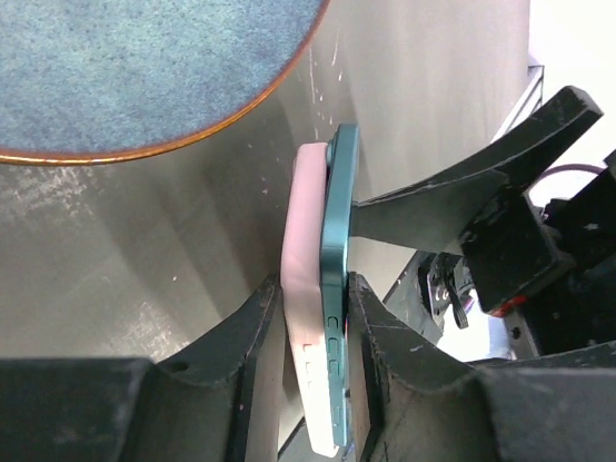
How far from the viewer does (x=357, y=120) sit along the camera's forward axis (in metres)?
0.238

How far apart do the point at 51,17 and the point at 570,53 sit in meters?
0.619

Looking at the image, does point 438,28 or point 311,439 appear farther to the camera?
point 438,28

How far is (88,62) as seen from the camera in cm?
10.5

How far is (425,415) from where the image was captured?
4.9cm

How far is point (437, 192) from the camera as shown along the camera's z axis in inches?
7.97

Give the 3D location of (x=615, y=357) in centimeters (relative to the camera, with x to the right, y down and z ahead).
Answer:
(9.3, 3.8, 12.9)

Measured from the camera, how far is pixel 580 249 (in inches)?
7.37

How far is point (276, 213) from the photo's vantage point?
19.7 centimetres

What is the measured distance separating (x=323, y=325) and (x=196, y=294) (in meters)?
0.057

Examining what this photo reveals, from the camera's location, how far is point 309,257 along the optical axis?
0.125m

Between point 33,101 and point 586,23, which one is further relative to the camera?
point 586,23

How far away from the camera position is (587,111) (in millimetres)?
174

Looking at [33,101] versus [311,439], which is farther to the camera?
[311,439]

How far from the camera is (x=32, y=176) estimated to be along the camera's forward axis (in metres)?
0.115

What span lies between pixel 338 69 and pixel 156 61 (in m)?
0.118

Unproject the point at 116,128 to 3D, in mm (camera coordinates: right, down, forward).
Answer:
(-46, -25, 105)

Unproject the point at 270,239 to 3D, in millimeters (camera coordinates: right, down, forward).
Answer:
(-17, 4, 197)

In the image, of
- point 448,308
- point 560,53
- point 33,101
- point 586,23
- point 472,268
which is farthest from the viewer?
point 560,53

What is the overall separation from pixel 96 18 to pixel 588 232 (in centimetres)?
20.1

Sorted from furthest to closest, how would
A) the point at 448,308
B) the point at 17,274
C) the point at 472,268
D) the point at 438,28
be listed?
the point at 448,308 → the point at 438,28 → the point at 472,268 → the point at 17,274

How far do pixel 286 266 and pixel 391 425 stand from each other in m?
0.072

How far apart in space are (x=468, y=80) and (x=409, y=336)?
0.334m
